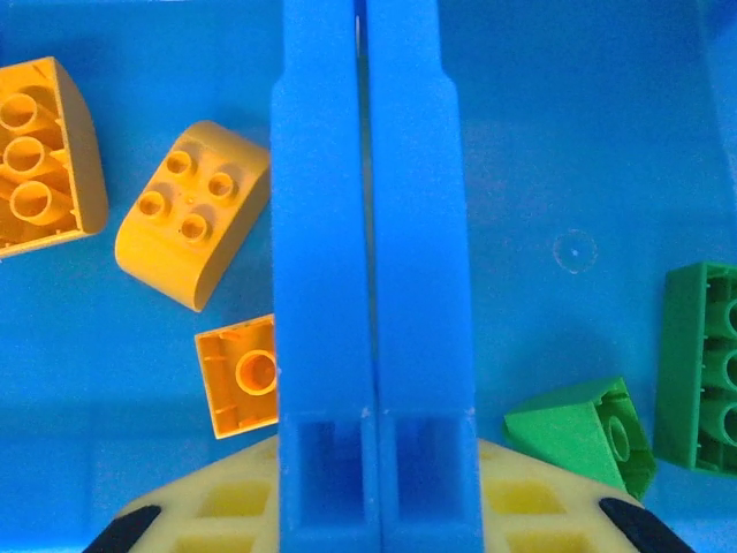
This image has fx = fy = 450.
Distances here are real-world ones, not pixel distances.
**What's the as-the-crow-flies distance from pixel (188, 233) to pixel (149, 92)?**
6.5 cm

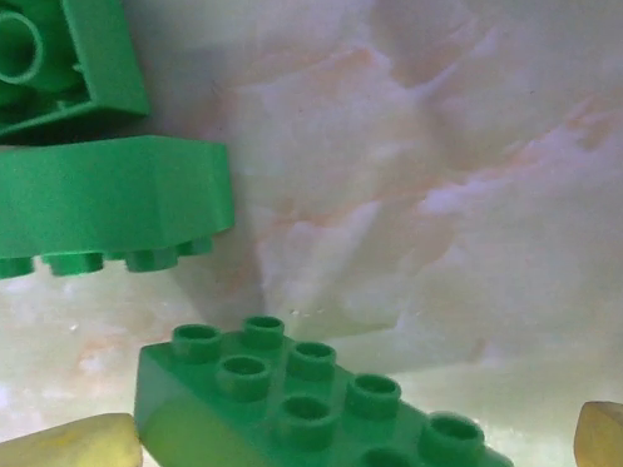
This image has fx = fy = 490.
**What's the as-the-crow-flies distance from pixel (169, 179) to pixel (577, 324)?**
8.8 cm

